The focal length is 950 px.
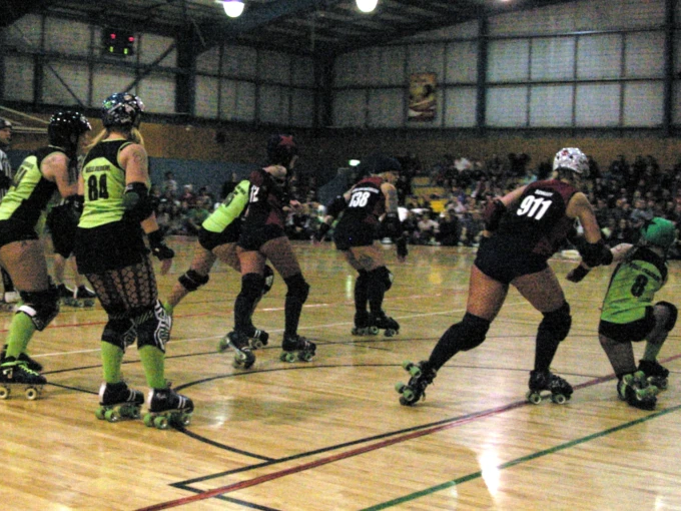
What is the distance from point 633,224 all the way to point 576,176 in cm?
1898

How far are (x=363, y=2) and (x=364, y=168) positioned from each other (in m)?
12.0

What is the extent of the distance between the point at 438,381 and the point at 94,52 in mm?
26629

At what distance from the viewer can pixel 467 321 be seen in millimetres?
5579

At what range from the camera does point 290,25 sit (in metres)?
33.6

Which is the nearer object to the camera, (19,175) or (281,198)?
(19,175)

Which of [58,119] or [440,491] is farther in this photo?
[58,119]

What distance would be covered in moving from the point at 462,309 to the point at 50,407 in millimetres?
6743

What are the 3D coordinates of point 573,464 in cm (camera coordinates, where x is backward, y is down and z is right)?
(-440, 96, 107)

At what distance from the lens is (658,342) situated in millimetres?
6286

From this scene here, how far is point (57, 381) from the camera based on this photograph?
241 inches

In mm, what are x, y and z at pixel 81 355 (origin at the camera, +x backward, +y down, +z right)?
(-7169, 758, -1968)

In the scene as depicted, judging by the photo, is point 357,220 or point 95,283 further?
point 357,220

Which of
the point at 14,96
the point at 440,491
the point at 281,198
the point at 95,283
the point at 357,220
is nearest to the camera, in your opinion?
the point at 440,491

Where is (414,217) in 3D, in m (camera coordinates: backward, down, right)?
(-28.30, -1.12, 2.19)

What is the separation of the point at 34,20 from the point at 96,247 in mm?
26698

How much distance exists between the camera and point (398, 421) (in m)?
5.23

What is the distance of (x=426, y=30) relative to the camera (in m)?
34.6

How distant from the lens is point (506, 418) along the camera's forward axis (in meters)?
5.39

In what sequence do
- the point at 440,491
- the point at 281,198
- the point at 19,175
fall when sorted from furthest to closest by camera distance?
1. the point at 281,198
2. the point at 19,175
3. the point at 440,491

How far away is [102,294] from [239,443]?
1113 millimetres

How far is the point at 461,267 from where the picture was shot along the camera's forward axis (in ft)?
61.2

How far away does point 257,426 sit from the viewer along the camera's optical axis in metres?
5.02
